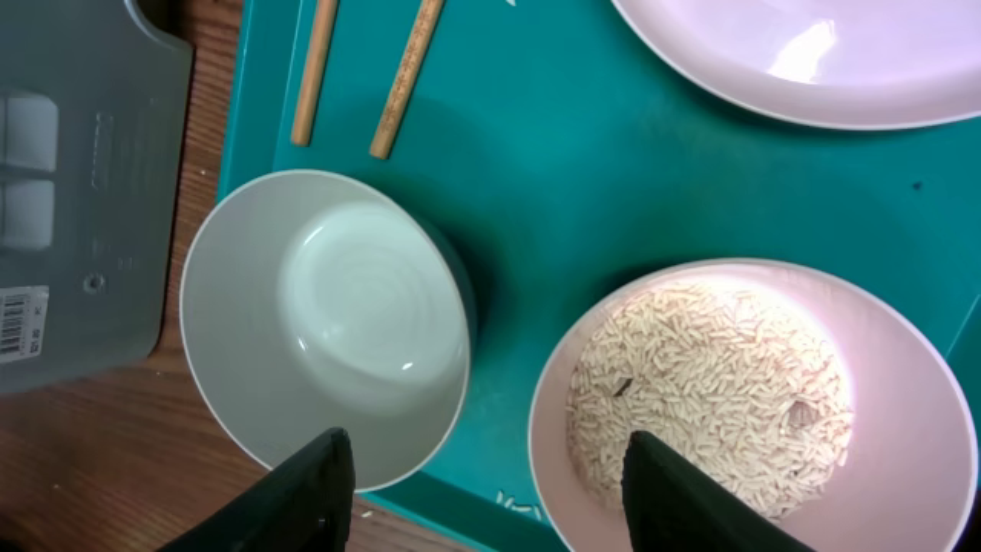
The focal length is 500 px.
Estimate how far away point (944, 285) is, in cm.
16.6
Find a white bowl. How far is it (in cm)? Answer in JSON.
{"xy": [325, 322], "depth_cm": 22.6}
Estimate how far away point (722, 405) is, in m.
0.178
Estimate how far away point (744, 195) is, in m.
0.178
